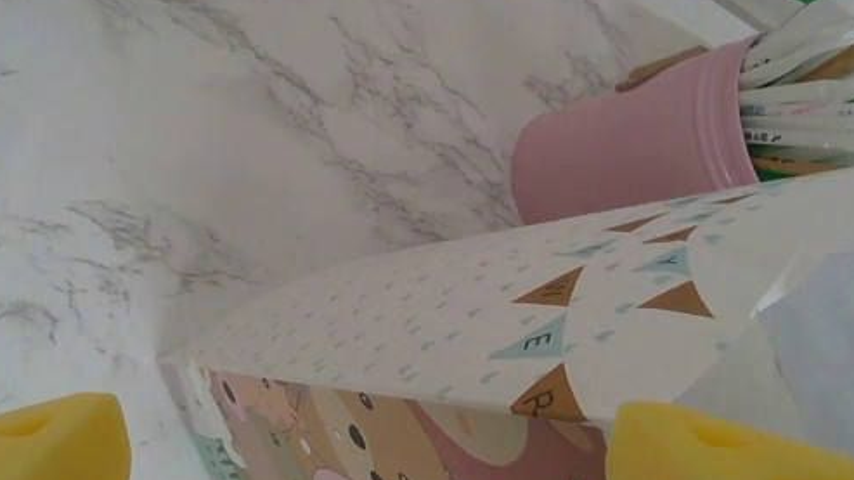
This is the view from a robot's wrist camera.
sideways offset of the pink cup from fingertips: right 6.1 inches
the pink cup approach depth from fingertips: 10.6 inches
